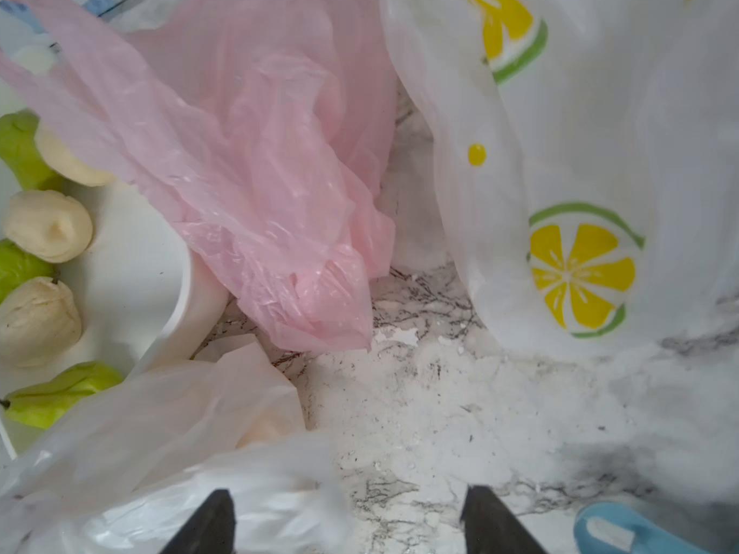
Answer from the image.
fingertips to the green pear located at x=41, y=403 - 32.1 cm
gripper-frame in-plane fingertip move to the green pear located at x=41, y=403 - 24.9 cm to the left, 11.3 cm down
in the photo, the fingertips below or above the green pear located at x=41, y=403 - below
